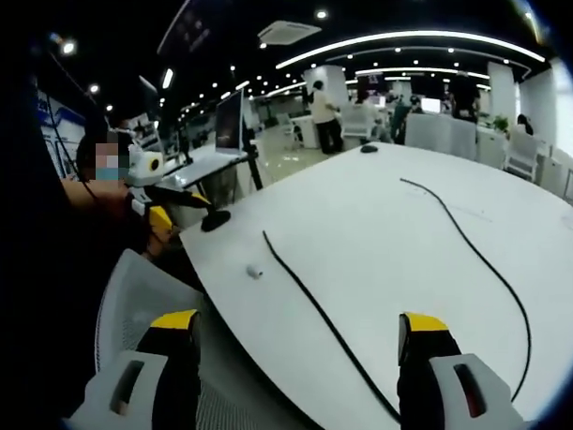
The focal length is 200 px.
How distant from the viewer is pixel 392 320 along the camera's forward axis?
0.225 m

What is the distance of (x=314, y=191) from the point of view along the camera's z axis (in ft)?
2.111

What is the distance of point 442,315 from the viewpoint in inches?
7.80

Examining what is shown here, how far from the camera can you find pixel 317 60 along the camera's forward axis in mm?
4545

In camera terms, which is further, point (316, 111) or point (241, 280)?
point (316, 111)

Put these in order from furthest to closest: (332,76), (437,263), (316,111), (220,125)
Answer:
(332,76) → (316,111) → (220,125) → (437,263)

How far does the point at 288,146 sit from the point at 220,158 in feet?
14.582

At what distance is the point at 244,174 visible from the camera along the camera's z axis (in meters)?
2.143

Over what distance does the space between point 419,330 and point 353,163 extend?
0.842 metres

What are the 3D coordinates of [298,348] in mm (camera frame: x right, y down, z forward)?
(15, 182, 225)

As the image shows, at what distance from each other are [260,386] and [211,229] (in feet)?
1.467

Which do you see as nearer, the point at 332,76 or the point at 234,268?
the point at 234,268

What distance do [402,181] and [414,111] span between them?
211.1 centimetres

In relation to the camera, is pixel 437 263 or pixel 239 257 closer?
pixel 437 263

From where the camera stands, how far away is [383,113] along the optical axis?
293.7cm

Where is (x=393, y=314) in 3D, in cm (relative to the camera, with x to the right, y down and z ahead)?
(15.6, 14.5, 23.3)

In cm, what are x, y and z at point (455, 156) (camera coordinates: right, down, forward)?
(90.4, -32.3, 74.6)

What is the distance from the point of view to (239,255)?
0.431 m

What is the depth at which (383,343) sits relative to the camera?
0.200 m

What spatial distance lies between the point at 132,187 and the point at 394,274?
49.8 centimetres

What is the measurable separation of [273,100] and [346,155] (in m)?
5.710

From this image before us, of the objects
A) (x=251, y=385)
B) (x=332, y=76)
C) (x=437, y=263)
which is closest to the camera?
(x=251, y=385)

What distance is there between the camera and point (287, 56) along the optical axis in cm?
416.0
